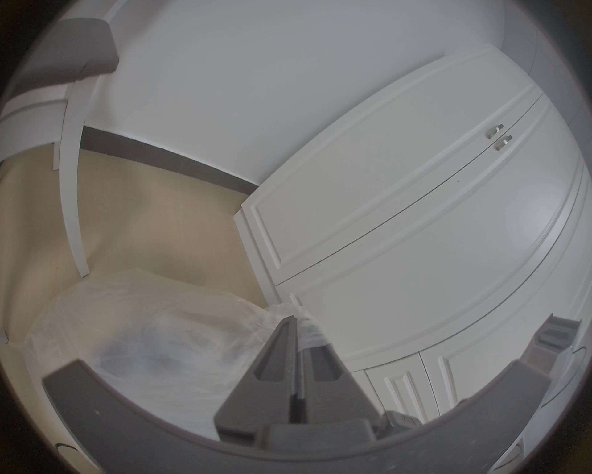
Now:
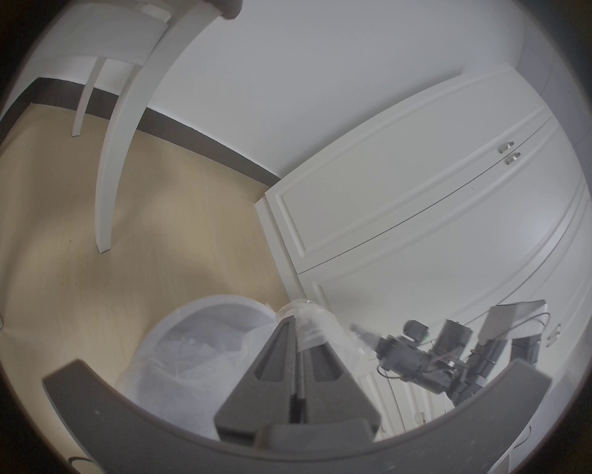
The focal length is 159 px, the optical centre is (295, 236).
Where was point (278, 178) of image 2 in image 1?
[256, 187]
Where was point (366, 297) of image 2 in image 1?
[346, 307]
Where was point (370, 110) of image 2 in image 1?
[345, 107]
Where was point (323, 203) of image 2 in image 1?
[296, 210]
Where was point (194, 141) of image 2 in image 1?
[167, 160]
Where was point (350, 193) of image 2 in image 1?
[322, 197]
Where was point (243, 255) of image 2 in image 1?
[219, 270]
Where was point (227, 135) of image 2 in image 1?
[198, 151]
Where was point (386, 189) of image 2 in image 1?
[359, 189]
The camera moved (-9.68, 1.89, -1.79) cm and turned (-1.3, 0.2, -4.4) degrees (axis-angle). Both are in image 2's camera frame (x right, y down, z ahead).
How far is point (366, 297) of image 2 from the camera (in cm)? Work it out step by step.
Match in image 1: (346, 307)
Lens distortion: too large to triangulate
Depth ≈ 48.4 cm
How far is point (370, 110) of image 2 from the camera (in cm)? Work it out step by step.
Match in image 1: (345, 107)
Lens distortion: too large to triangulate
Depth ≈ 66.1 cm
